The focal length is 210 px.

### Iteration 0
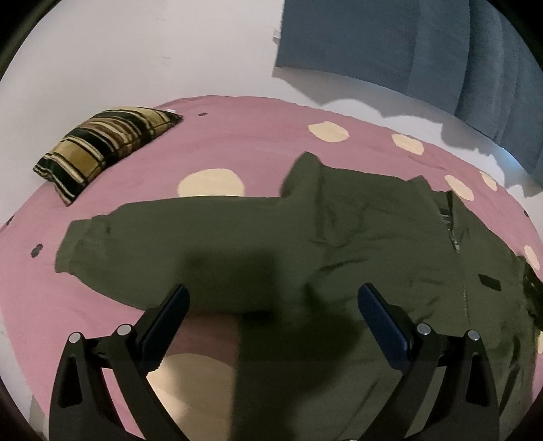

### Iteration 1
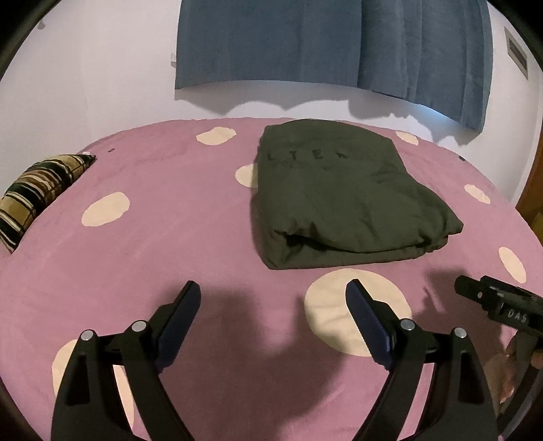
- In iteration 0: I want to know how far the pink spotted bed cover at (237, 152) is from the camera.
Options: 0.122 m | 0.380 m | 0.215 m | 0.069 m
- 0.380 m
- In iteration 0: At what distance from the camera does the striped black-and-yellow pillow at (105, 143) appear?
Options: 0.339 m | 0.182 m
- 0.339 m
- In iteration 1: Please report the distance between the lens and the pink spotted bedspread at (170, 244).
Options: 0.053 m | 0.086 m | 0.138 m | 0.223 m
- 0.223 m
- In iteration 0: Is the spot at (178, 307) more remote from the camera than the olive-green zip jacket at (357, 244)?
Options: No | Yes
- No
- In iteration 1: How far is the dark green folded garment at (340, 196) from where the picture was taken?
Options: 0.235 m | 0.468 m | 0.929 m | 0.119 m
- 0.235 m
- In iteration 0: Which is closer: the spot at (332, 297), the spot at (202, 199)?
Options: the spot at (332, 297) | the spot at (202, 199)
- the spot at (332, 297)
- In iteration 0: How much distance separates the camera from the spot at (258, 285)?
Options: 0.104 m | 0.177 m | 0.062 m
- 0.177 m
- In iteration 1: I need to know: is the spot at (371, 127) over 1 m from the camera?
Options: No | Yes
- No
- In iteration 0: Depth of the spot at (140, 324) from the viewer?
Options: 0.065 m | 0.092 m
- 0.065 m
